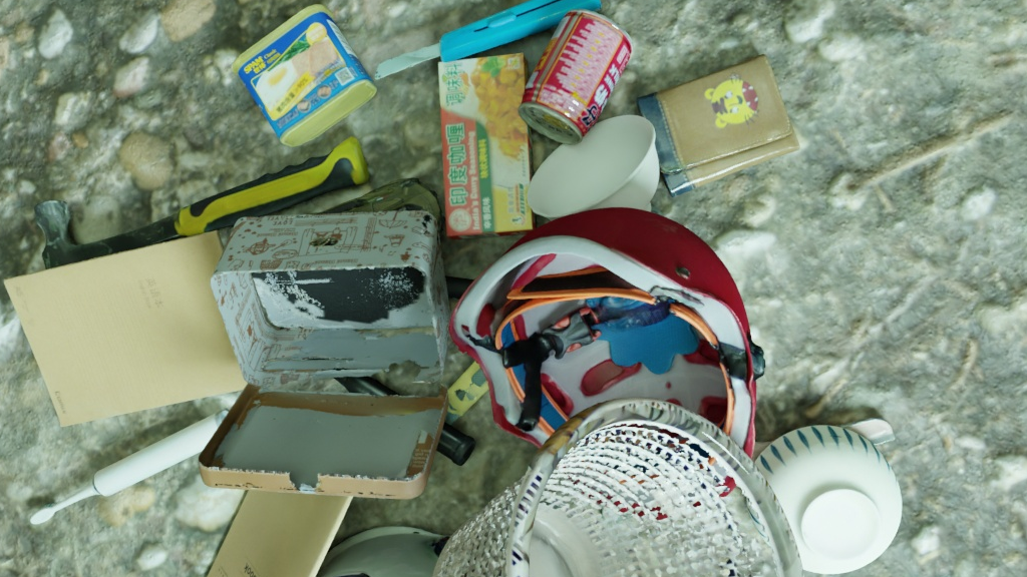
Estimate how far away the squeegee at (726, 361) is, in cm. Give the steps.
Edge pixels: (562, 299), (895, 477)
True size across the view ≈ 31.3 cm
Size in pixels = sqrt((895 - 562)^2 + (477 - 299)^2) = 378 px
Focal length ≈ 920 px
Depth = focal length * true size / size in pixels = 920 * 31.3 / 378 = 76.2 cm
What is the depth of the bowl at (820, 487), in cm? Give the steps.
Edge pixels: (829, 425), (829, 574)
True size across the view ≈ 11.6 cm
Size in pixels = 574 - 425 = 149 px
Depth = focal length * true size / size in pixels = 920 * 11.6 / 149 = 71.6 cm
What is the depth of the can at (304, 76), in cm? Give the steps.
Edge pixels: (275, 29), (337, 123)
True size across the view ≈ 10.1 cm
Size in pixels = sqrt((337 - 275)^2 + (123 - 29)^2) = 113 px
Depth = focal length * true size / size in pixels = 920 * 10.1 / 113 = 82.2 cm
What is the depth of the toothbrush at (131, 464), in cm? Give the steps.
Edge pixels: (29, 520), (217, 428)
True size across the view ≈ 19.4 cm
Size in pixels = sqrt((217 - 29)^2 + (520 - 428)^2) = 209 px
Depth = focal length * true size / size in pixels = 920 * 19.4 / 209 = 85.4 cm
